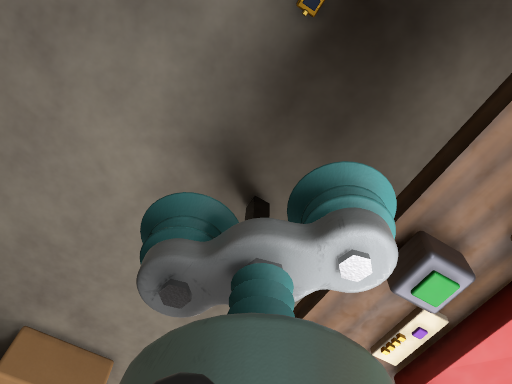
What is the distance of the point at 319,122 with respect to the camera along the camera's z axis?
131.4cm

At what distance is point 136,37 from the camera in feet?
3.956

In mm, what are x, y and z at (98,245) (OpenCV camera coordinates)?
(-588, 200, 1590)

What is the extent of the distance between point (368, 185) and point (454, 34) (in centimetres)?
124.6

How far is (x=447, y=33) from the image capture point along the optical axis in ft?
3.840

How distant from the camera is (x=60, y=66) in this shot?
125.5 centimetres

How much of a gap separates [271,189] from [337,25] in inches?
21.72

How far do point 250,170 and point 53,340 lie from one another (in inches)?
46.73

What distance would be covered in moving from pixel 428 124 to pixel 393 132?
105mm

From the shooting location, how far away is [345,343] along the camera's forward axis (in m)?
0.066

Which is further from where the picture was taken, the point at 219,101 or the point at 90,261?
the point at 90,261

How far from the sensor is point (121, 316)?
69.92 inches

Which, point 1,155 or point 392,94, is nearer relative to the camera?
point 392,94

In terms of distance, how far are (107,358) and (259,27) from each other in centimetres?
155.5

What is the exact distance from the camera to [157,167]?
4.639 ft

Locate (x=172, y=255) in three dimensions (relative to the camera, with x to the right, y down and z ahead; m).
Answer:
(-0.022, 0.017, 0.111)

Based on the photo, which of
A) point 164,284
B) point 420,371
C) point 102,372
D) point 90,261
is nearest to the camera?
point 164,284

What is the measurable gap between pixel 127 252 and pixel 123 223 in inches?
5.21

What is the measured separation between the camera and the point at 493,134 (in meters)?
0.493

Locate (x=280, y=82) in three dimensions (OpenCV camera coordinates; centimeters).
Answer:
(7.2, -32.3, 125.6)

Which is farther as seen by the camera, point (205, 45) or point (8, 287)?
point (8, 287)

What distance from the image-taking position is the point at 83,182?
4.770 ft

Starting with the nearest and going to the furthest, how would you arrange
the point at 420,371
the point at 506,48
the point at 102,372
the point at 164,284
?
the point at 164,284 → the point at 420,371 → the point at 506,48 → the point at 102,372
